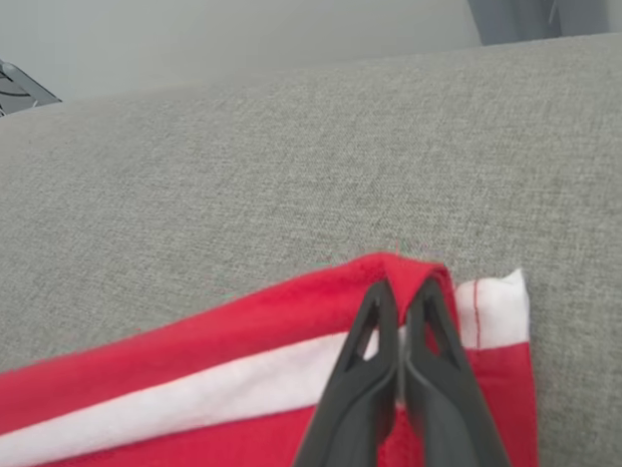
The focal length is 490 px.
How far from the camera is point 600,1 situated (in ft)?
1.215

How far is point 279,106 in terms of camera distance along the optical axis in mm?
240

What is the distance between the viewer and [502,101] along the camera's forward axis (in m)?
0.162

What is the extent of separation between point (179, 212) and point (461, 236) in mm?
134

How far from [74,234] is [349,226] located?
15.8 centimetres

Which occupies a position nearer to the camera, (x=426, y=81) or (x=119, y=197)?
(x=426, y=81)

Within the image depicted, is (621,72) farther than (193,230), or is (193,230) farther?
(193,230)

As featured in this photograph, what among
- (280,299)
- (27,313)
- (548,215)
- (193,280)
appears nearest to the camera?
(548,215)

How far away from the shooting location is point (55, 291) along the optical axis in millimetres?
235

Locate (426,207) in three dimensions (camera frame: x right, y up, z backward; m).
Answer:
(0.036, 0.009, -0.151)

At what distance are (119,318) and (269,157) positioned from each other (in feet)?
0.286

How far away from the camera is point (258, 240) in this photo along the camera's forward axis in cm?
18.6

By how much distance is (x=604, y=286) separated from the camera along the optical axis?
4.16 inches

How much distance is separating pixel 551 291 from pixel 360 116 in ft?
0.376

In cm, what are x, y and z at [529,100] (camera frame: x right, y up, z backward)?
(7.2, 4.5, -15.6)

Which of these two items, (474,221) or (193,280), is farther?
(193,280)

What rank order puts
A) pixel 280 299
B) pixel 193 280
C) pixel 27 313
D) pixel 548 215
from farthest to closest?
1. pixel 27 313
2. pixel 193 280
3. pixel 280 299
4. pixel 548 215

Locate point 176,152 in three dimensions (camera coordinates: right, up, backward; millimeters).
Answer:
(-66, 41, -263)

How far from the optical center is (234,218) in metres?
0.203

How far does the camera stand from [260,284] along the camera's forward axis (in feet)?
0.559

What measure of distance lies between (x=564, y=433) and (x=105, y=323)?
171mm

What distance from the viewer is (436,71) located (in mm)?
194

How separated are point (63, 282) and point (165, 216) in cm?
5.4
